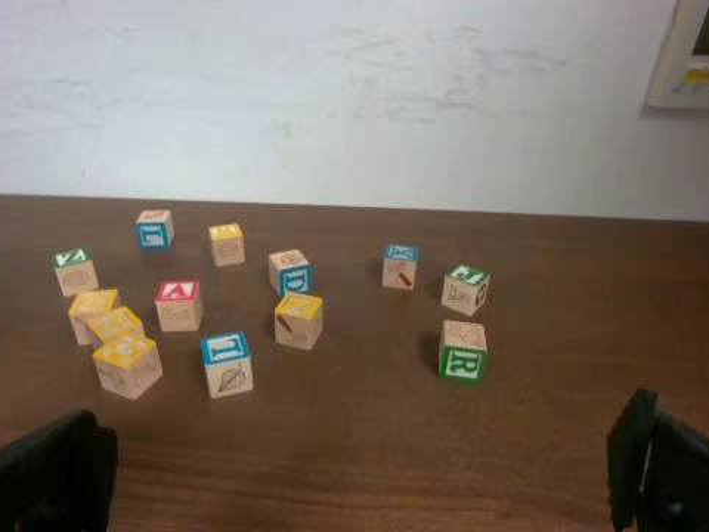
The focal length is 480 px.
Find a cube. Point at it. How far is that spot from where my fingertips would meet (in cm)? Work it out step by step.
Where the fingertips would meet: pixel (335, 440), depth ≈ 9.5 cm
Cube: pixel (225, 348), depth ≈ 32.9 cm
Ahead = object depth - fingertip depth = 32.9 - 9.5 = 23.4 cm
Right of the fingertips ≈ -7.6 cm
Down from the fingertips ≈ 2.2 cm
Straight-line distance = √(ahead² + right² + down²) = √(23.4² + (-7.6)² + 2.2²) = 24.7 cm
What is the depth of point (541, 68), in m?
0.529
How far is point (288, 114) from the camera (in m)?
0.570
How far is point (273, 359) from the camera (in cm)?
36.6
